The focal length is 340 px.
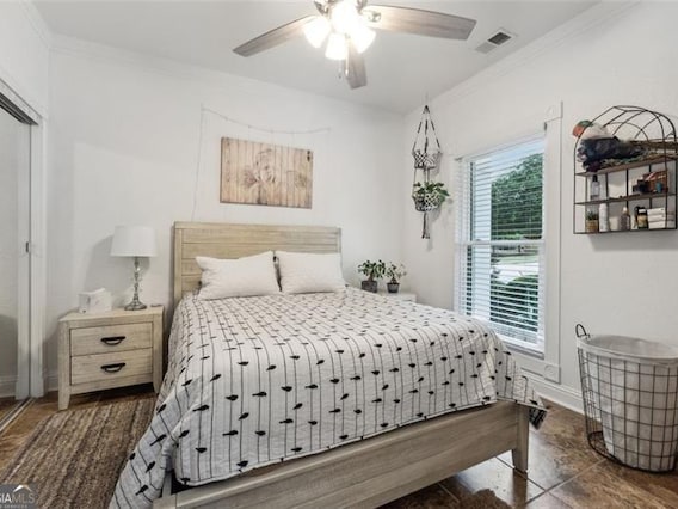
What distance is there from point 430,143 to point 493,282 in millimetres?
1662

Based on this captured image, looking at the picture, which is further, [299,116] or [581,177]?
[299,116]

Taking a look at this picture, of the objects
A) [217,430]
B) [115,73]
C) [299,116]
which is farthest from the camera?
[299,116]

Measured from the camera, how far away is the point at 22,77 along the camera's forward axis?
2252 mm

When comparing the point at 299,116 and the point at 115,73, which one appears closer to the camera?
the point at 115,73

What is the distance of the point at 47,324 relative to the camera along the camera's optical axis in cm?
268

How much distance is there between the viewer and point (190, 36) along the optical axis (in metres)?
2.67

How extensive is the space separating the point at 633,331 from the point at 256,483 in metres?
2.32

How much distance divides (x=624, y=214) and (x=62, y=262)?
401cm

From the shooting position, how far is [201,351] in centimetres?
129

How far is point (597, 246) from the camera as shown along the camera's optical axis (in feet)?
7.48

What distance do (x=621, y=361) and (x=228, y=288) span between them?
8.29 ft

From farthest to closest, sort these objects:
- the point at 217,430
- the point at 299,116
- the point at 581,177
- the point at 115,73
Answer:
the point at 299,116 > the point at 115,73 > the point at 581,177 > the point at 217,430

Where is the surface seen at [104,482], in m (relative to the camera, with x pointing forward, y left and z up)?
(1.63, 1.11, -1.07)

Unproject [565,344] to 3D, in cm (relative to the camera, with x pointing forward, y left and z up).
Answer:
(247, -166, -66)

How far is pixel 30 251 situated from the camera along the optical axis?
8.27 ft

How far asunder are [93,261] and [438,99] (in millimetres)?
3573

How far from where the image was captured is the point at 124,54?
2869 millimetres

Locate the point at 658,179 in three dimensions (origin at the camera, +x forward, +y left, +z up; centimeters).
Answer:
(193, -183, 43)

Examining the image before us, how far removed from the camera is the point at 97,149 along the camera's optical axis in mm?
2819

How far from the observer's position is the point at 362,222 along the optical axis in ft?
12.9

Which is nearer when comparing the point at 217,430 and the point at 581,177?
the point at 217,430

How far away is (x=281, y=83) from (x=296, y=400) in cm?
312
